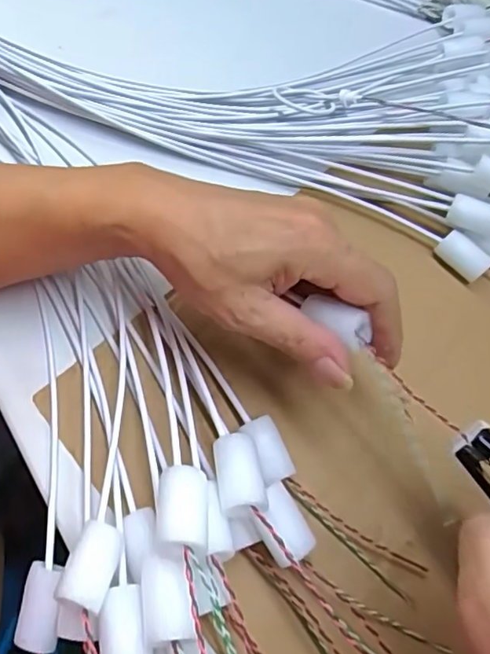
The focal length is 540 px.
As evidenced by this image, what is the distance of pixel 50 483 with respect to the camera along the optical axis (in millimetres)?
303

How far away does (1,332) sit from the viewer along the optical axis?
0.33 m

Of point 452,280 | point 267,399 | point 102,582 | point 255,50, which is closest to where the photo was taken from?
point 102,582

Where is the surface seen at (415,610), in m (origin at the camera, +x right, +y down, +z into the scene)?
(0.081, 0.135, 0.310)

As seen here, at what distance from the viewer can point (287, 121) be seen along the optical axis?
1.365 feet

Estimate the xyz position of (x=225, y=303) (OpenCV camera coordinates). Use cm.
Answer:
(-1.0, -1.3, 26.0)

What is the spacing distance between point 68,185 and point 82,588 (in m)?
0.19

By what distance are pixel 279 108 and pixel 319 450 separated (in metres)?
0.26

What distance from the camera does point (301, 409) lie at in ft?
1.12

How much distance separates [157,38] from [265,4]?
5.34 inches

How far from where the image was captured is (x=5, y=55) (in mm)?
381

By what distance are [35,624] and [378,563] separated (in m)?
0.17

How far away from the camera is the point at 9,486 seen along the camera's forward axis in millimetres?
655

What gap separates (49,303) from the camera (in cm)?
33.7

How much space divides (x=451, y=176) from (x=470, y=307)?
9.1 cm

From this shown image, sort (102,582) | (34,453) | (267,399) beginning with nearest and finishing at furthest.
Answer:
(102,582), (34,453), (267,399)

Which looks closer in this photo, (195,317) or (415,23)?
(195,317)

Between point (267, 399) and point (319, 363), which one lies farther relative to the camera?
point (267, 399)

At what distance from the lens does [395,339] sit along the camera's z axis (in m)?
0.28

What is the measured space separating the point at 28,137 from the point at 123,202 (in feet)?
0.62

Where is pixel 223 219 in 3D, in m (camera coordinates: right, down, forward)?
(-0.011, -0.052, 0.257)

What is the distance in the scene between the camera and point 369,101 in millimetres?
407

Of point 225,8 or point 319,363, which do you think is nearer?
point 319,363
